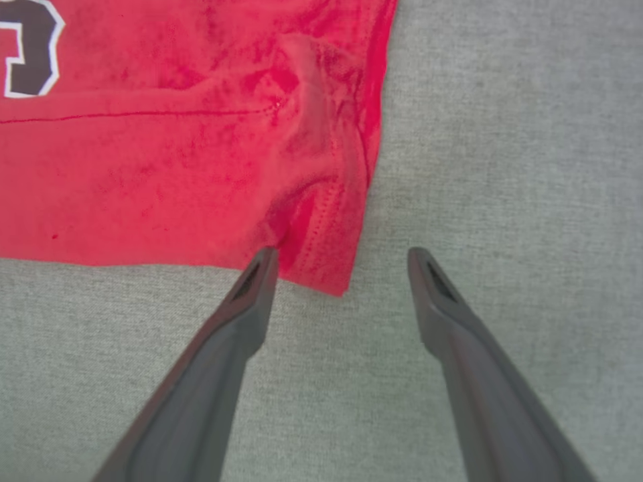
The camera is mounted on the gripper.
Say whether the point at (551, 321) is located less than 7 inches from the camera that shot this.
Yes.
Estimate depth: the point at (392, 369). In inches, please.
5.5 inches.
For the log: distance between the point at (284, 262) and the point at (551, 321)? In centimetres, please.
11.5 centimetres.
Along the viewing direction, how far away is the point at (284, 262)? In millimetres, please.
131 millimetres.
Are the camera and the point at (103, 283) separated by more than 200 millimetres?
No.
